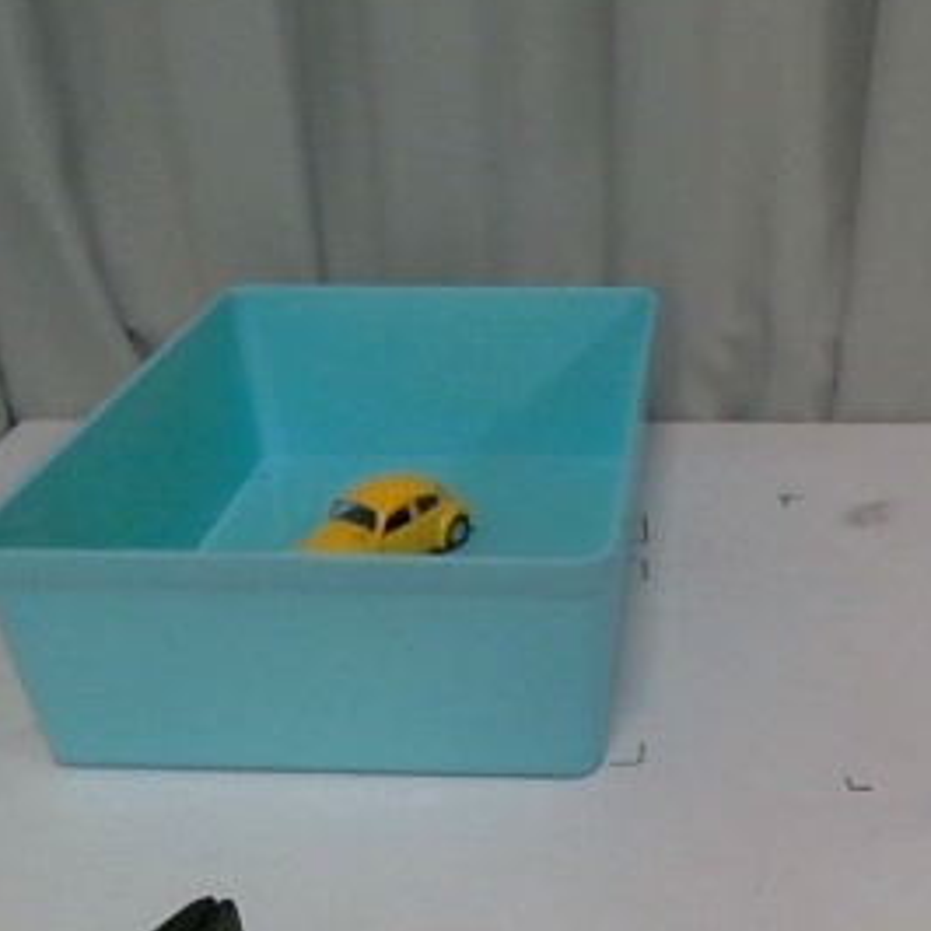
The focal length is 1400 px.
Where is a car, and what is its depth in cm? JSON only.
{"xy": [397, 509], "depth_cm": 66.7}
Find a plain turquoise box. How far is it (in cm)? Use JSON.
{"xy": [201, 516], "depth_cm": 69.5}
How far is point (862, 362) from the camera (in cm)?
74.5
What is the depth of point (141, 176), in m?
0.717
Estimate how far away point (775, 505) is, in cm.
76.3
